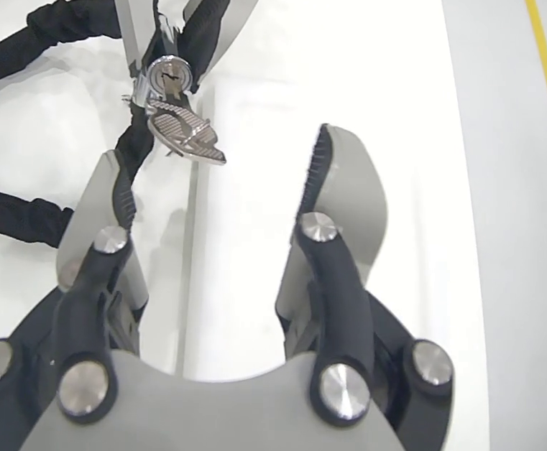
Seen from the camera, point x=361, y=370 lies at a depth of 70 mm.
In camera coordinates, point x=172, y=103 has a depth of 123 mm.
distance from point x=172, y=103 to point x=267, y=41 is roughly 222 mm
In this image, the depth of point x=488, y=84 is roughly 1392 mm.
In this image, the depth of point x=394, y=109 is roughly 358 mm.
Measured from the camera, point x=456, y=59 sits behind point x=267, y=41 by 1020 mm.
